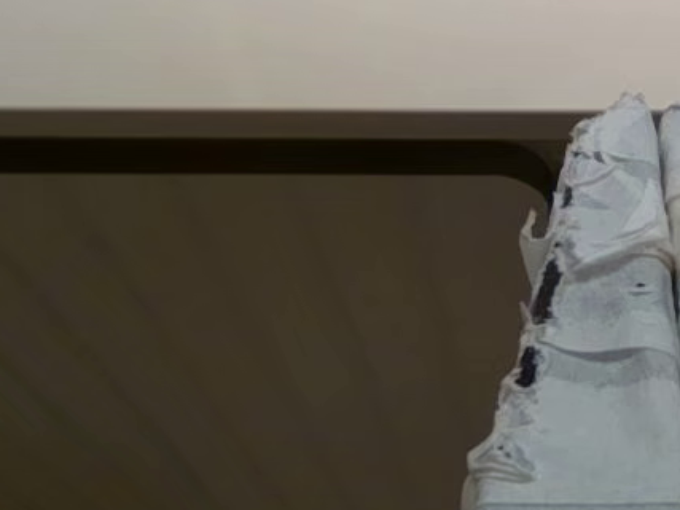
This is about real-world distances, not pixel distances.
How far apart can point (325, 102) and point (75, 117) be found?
0.076 meters

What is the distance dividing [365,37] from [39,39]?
0.104 meters

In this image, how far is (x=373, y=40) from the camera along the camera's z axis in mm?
326

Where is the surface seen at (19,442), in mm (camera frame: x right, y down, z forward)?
(-164, 98, 605)

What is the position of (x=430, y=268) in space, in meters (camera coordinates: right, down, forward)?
(0.034, 0.005, 0.382)

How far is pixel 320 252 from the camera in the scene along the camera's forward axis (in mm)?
383

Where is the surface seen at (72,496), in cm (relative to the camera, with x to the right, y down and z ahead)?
(-15.7, 14.6, 68.9)

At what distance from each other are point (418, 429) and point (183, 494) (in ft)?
0.628

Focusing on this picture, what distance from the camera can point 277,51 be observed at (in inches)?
13.00

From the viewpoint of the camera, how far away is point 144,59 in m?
0.338

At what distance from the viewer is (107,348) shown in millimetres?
479

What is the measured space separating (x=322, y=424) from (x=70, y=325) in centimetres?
13.6

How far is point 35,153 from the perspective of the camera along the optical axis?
1.172 feet

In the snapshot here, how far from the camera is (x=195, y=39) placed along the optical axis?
1.111ft

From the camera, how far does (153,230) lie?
1.259 feet

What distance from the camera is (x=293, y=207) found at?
1.177 feet

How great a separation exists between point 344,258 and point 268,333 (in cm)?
7.8
